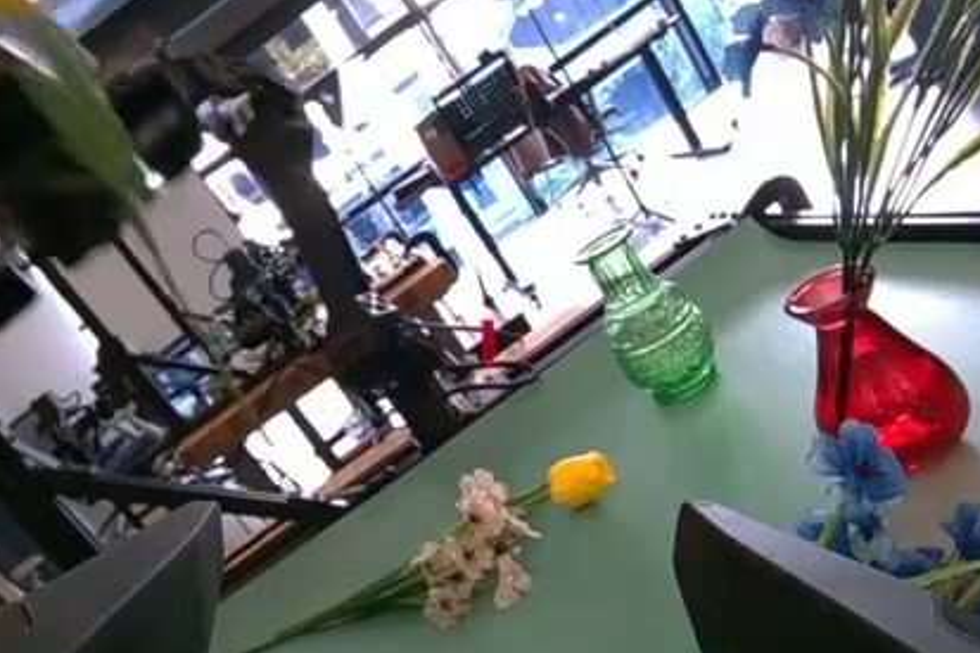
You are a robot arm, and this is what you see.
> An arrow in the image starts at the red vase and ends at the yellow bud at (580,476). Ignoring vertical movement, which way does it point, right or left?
left
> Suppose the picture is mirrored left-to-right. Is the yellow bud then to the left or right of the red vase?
right
